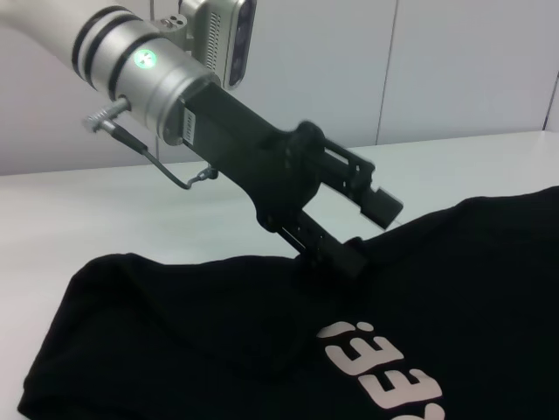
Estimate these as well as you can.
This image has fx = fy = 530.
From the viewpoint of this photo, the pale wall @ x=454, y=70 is 98 centimetres away.
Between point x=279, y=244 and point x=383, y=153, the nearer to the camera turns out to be point x=279, y=244.
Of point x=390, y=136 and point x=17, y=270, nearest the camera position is point x=17, y=270.
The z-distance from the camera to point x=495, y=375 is 39 centimetres.
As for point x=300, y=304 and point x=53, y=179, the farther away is point x=53, y=179.
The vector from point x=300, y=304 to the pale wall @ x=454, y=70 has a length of 69 centimetres.
